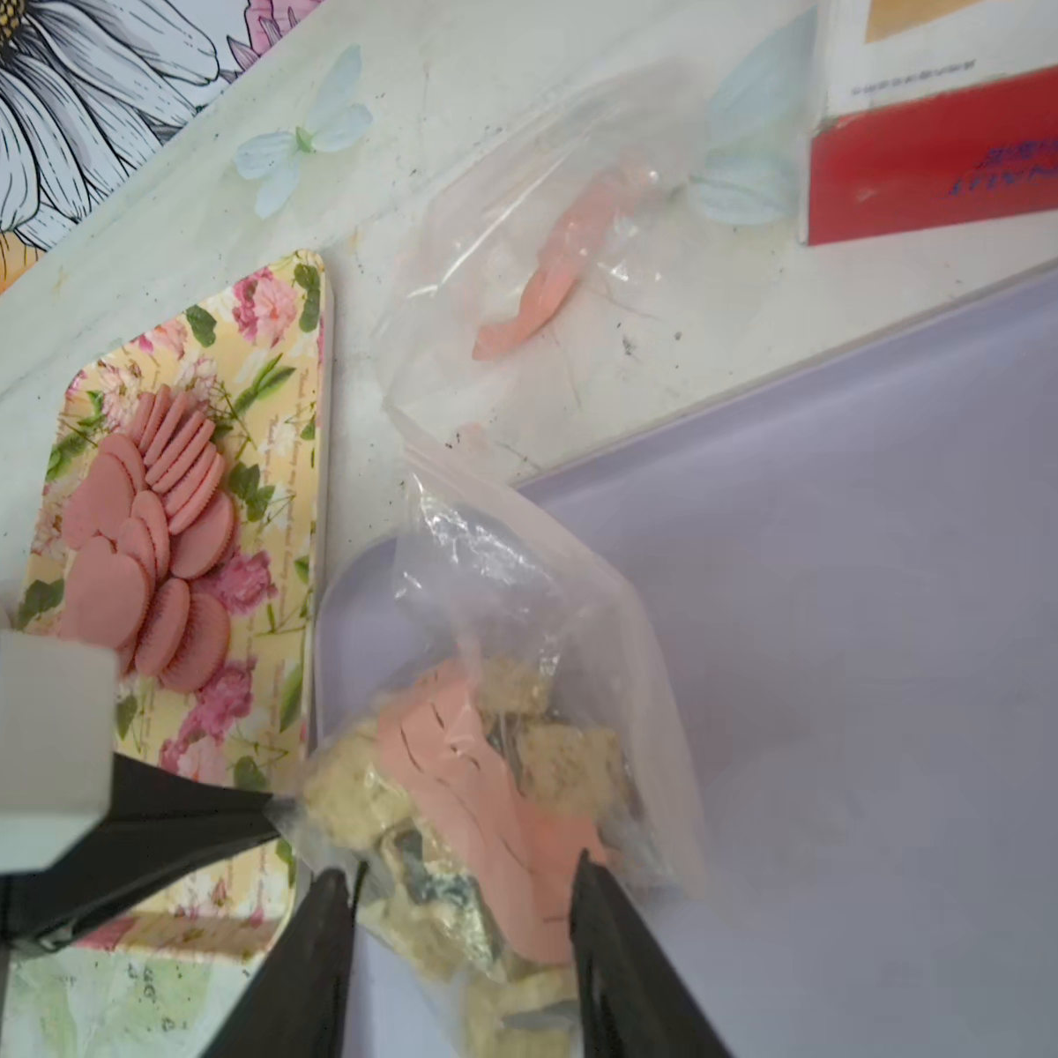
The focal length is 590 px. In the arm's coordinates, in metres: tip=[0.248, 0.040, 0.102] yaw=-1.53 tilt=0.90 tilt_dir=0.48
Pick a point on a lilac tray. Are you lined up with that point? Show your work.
Lilac tray: pixel (969, 556)
Going straight down, the gripper lands at: (540, 864)
Gap right in the picture ≈ 0.096 m
Gap up in the picture ≈ 0.066 m
Picture right, in the arm's axes = (cos(yaw), sin(yaw)) = (cos(-1.53), sin(-1.53)) = (0.041, -0.999)
Picture up, in the arm's axes = (-sin(yaw), cos(yaw)) = (0.999, 0.041)
Move = gap right * picture right + gap up * picture up = 0.096 * (0.041, -0.999) + 0.066 * (0.999, 0.041) = (0.070, -0.093) m
Goal = tip + move = (0.248, 0.040) + (0.070, -0.093) = (0.318, -0.053) m
Distance to move = sqrt(0.070^2 + (-0.093)^2) = 0.116 m
Lined up (within 0.02 m)? 0.116 >= 0.02, so no
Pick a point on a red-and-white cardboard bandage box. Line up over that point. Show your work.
Red-and-white cardboard bandage box: pixel (993, 108)
Going straight down, the gripper lands at: (540, 864)
Gap right in the picture ≈ 0.116 m
Gap up in the picture ≈ 0.166 m
Picture right, in the arm's axes = (cos(yaw), sin(yaw)) = (cos(-1.53), sin(-1.53)) = (0.041, -0.999)
Picture up, in the arm's axes = (-sin(yaw), cos(yaw)) = (0.999, 0.041)
Move = gap right * picture right + gap up * picture up = 0.116 * (0.041, -0.999) + 0.166 * (0.999, 0.041) = (0.171, -0.109) m
Goal = tip + move = (0.248, 0.040) + (0.171, -0.109) = (0.419, -0.069) m
Distance to move = sqrt(0.171^2 + (-0.109)^2) = 0.203 m
Lined up before moving (within 0.02 m)? 0.203 >= 0.02, so no
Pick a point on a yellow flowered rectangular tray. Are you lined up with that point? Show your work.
Yellow flowered rectangular tray: pixel (241, 350)
Going straight down, the gripper lands at: (540, 864)
Gap right in the picture ≈ -0.192 m
Gap up in the picture ≈ 0.221 m
Picture right, in the arm's axes = (cos(yaw), sin(yaw)) = (cos(-1.53), sin(-1.53)) = (0.041, -0.999)
Picture up, in the arm's axes = (-sin(yaw), cos(yaw)) = (0.999, 0.041)
Move = gap right * picture right + gap up * picture up = -0.192 * (0.041, -0.999) + 0.221 * (0.999, 0.041) = (0.213, 0.201) m
Goal = tip + move = (0.248, 0.040) + (0.213, 0.201) = (0.461, 0.241) m
Distance to move = sqrt(0.213^2 + 0.201^2) = 0.293 m
Lined up (within 0.02 m)? 0.293 >= 0.02, so no
